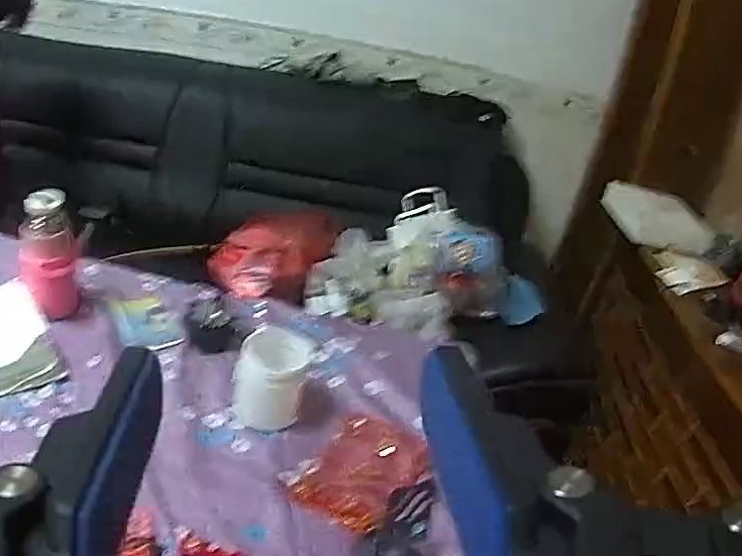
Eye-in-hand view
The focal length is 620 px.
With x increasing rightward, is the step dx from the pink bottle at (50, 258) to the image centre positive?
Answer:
yes
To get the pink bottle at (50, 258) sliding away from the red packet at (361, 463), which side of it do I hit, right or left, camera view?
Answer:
right
